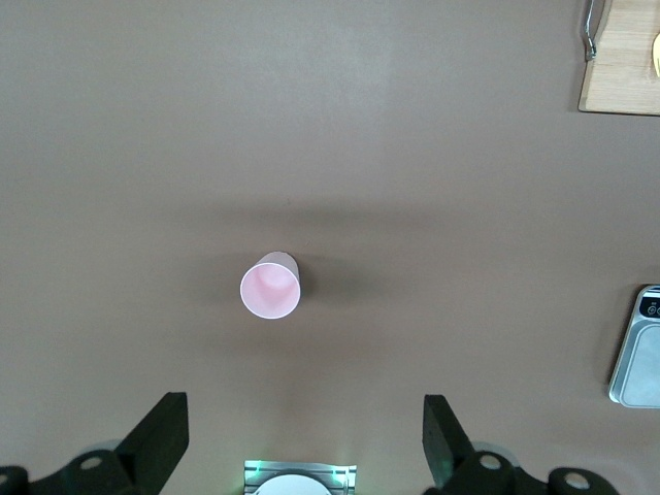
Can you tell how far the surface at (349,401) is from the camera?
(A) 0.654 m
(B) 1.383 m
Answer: (A)
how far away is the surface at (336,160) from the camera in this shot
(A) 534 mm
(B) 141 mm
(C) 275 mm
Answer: (A)
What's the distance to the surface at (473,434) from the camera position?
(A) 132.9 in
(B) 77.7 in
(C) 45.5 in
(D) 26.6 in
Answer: (D)
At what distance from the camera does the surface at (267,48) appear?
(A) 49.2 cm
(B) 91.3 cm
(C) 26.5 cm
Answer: (A)
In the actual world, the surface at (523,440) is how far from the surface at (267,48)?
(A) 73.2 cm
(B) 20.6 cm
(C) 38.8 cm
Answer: (A)
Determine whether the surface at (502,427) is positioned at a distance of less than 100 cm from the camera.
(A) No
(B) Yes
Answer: (B)
